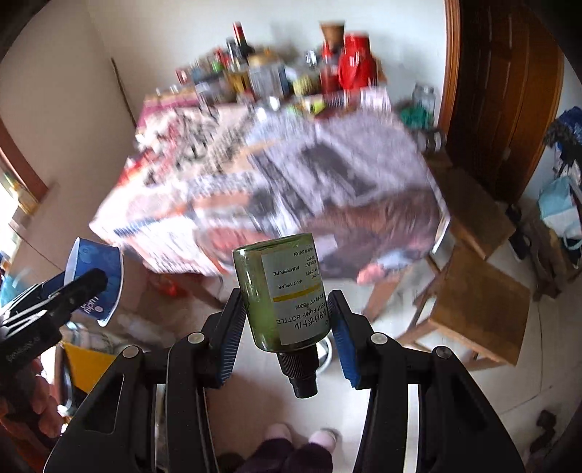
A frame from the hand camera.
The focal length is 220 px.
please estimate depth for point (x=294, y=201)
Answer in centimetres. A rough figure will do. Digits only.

31

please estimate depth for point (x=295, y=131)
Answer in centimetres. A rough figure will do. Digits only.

44

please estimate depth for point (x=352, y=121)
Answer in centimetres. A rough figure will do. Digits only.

43

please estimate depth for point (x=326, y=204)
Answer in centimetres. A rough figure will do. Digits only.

30

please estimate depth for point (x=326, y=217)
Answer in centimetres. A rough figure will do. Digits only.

29

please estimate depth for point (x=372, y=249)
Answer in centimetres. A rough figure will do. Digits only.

32

